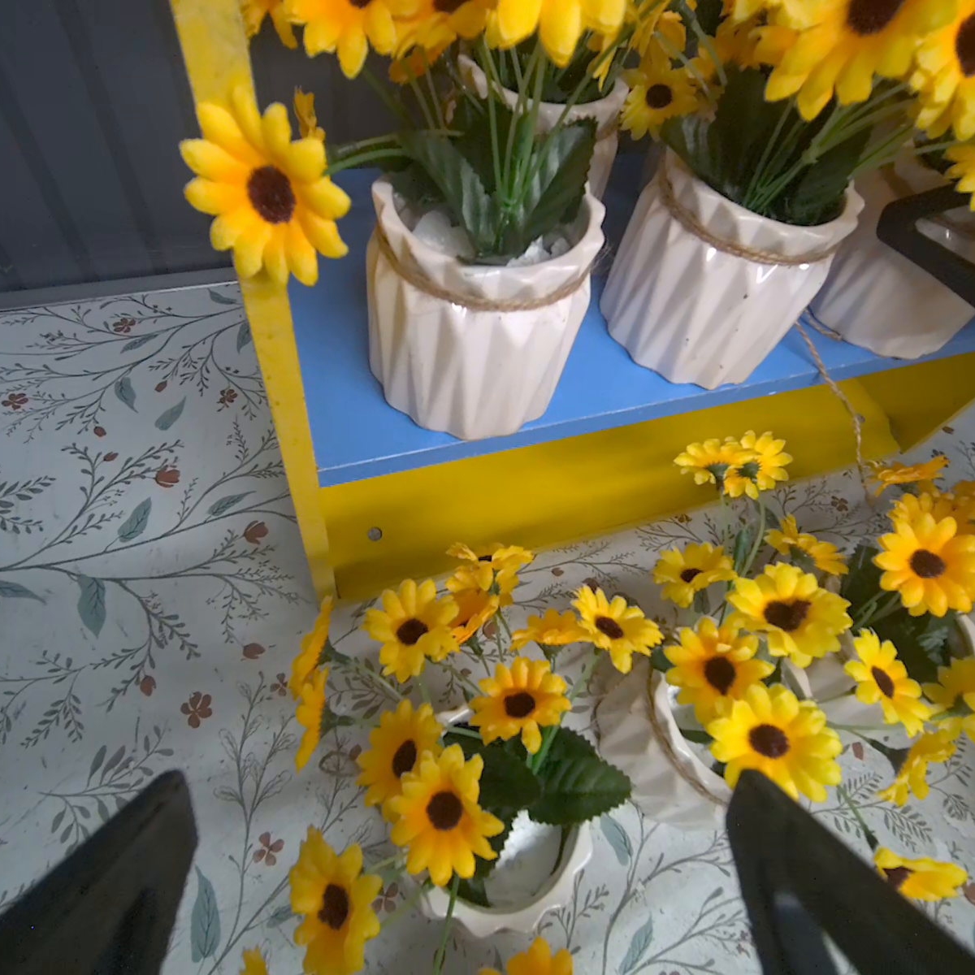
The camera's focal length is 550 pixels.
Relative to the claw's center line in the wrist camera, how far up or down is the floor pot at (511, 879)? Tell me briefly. Looks like 15.3 centimeters down.
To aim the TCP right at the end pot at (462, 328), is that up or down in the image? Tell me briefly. Up.
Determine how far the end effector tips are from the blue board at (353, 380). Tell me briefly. Close to 18.6 centimeters.
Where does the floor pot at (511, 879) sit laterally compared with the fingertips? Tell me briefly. Close to 2.2 centimeters right.
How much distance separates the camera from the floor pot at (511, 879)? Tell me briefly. Close to 23.0 centimeters.
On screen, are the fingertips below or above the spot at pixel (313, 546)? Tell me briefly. In the image, the fingertips are below the spot at pixel (313, 546).
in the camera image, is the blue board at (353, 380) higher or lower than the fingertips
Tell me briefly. In the camera image, the blue board at (353, 380) appears higher than the fingertips.
